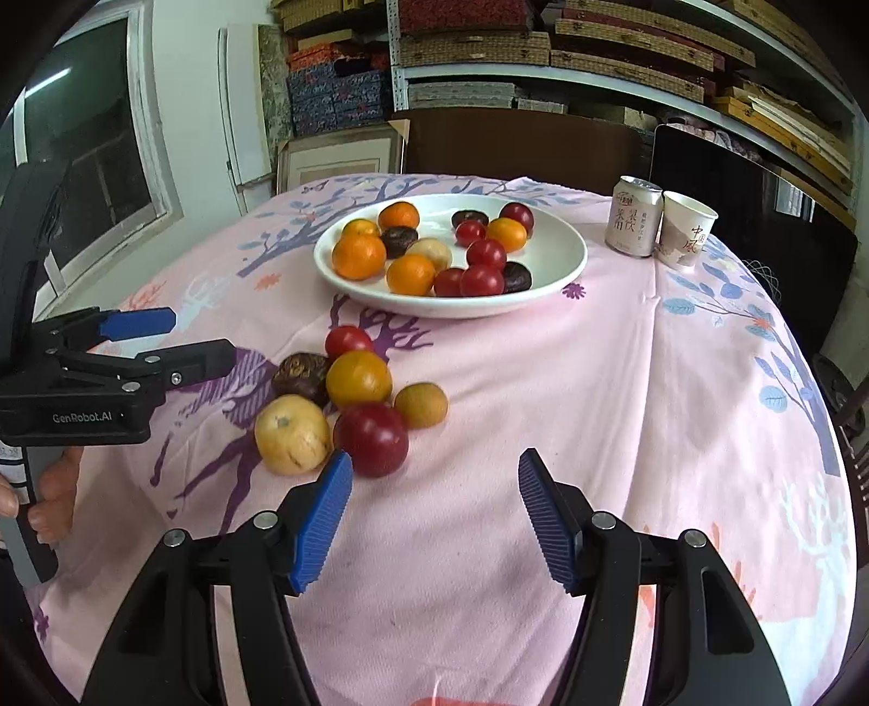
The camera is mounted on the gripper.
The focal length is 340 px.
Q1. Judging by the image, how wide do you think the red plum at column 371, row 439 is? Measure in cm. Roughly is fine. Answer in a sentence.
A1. Side to side, the width of the red plum at column 371, row 439 is about 3 cm.

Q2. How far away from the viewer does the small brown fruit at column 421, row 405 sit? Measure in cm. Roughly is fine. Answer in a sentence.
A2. The estimated depth of the small brown fruit at column 421, row 405 from the camera is 17 cm.

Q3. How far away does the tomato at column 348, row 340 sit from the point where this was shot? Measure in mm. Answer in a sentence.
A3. The tomato at column 348, row 340 has a depth from the camera of 206 mm.

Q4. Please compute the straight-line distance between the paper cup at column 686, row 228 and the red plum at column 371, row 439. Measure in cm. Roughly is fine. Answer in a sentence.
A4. In the real scene, the paper cup at column 686, row 228 and the red plum at column 371, row 439 are separated by 38 cm, point to point.

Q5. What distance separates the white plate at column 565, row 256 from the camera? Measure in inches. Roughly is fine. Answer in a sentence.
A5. From the viewpoint of this photo, the white plate at column 565, row 256 is 11 in away.

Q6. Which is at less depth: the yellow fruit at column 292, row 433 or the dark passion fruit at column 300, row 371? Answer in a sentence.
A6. Between the yellow fruit at column 292, row 433 and the dark passion fruit at column 300, row 371, the lens is nearest to the yellow fruit.

